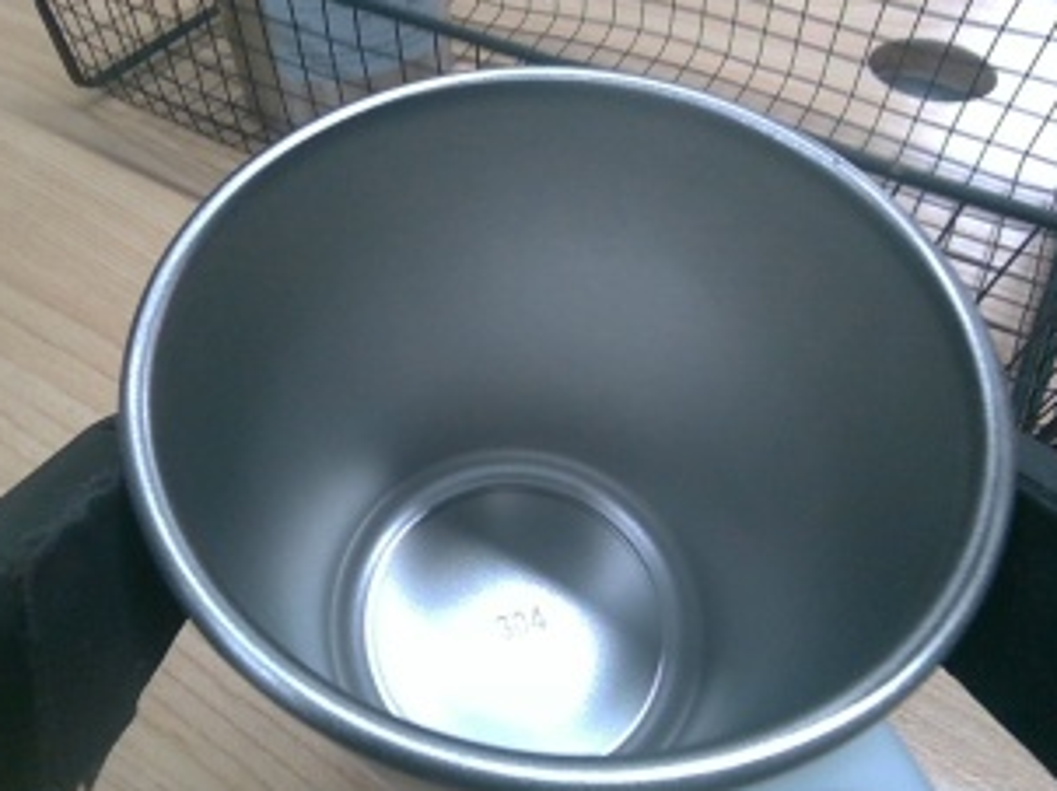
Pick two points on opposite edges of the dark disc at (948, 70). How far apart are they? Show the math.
Actual span ≈ 5.1 cm
Opposite edges: (869, 70), (995, 70)
Span in pixels = 995 - 869 = 126 px
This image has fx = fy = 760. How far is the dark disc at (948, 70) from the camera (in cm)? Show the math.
Distance = focal length * actual span / span in pixels = 760 * 5.1 / 126 = 30.8 cm
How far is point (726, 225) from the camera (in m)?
0.096
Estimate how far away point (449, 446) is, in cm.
13.0
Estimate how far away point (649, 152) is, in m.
0.095
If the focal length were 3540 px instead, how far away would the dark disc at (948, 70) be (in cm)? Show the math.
Distance = focal length * actual span / span in pixels = 3540 * 5.1 / 126 = 143.3 cm
